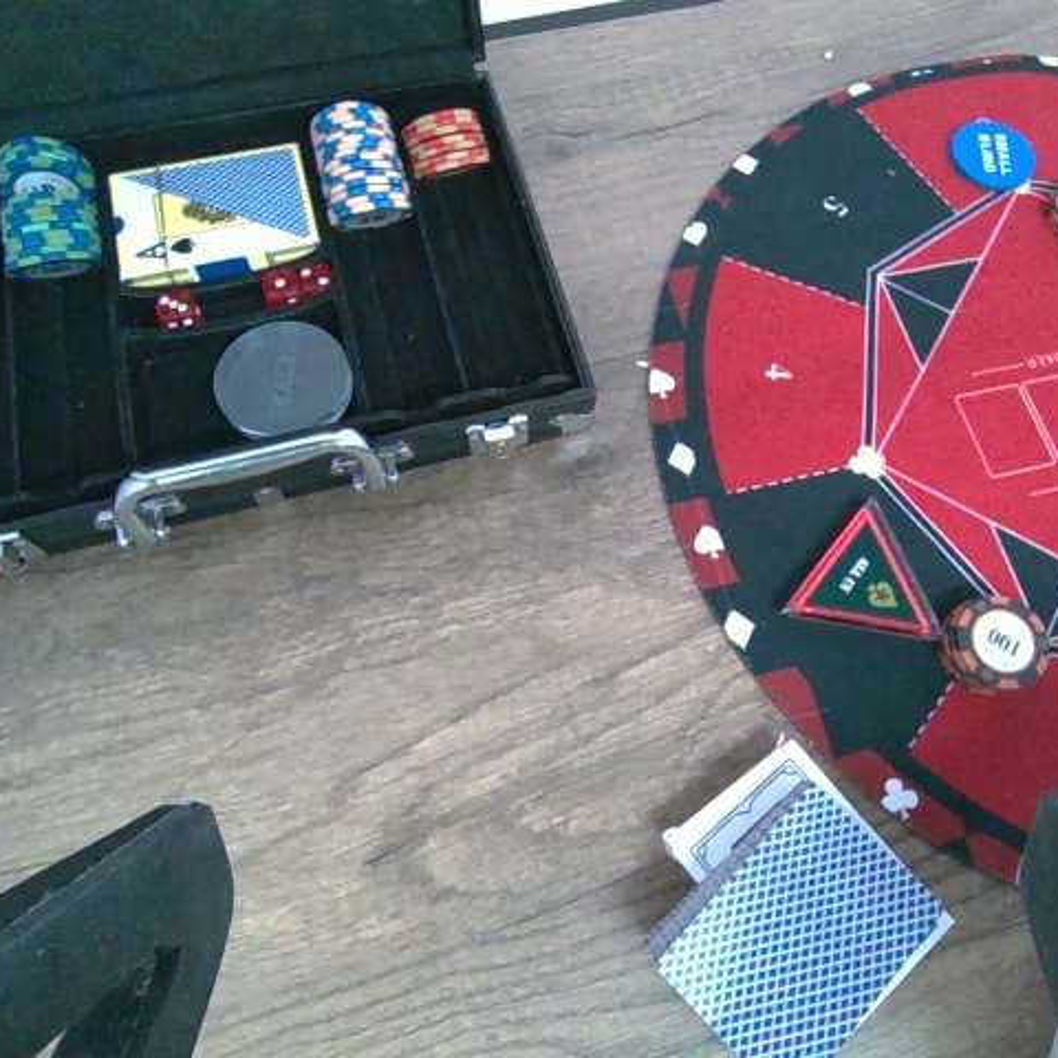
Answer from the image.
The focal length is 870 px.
**Which sits in front relative to the camera, the blue disc or the black hinged case?**
the black hinged case

**Teleop here, how wide is the blue disc so I can set the jaws in cm?**
4.8 centimeters

